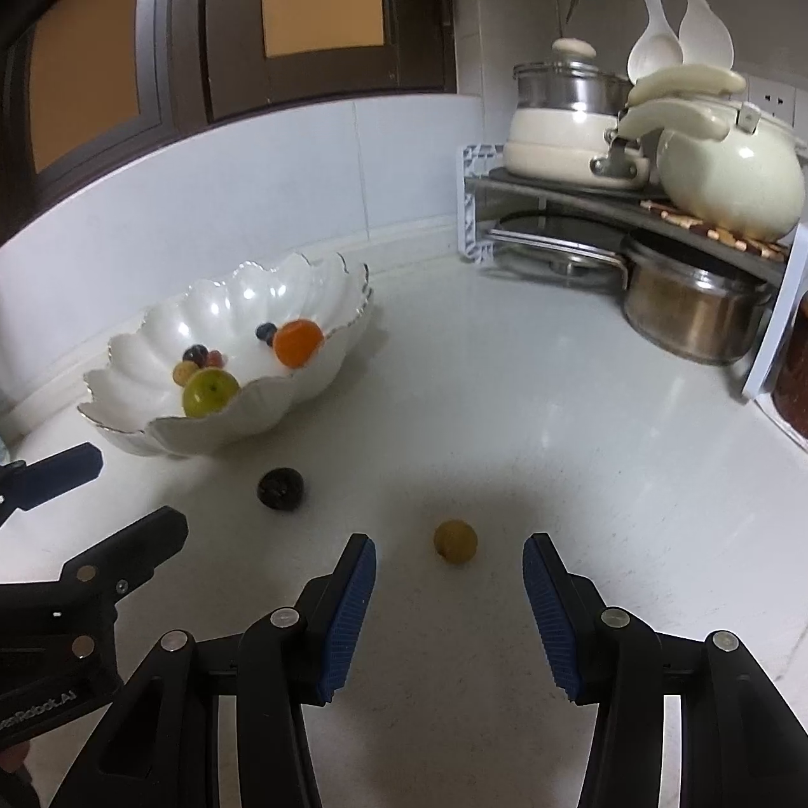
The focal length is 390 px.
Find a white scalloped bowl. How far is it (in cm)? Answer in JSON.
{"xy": [234, 292], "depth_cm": 37.4}
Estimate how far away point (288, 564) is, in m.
0.198
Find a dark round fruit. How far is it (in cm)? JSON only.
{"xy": [281, 489], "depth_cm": 21.2}
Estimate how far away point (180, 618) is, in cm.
16.7
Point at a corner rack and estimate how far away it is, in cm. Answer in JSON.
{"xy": [634, 211], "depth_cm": 28.0}
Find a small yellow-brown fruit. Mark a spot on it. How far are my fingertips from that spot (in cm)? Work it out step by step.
Where the fingertips would meet: pixel (452, 545), depth ≈ 12.9 cm
Small yellow-brown fruit: pixel (454, 540), depth ≈ 18.9 cm
Forward = object depth − fingertip depth = 18.9 − 12.9 = 6.0 cm
Right of the fingertips ≈ 0.2 cm
Down from the fingertips ≈ 1.4 cm
Straight-line distance = √(forward² + right² + down²) = √(6.0² + 0.2² + 1.4²) = 6.2 cm
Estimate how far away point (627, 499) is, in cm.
22.1
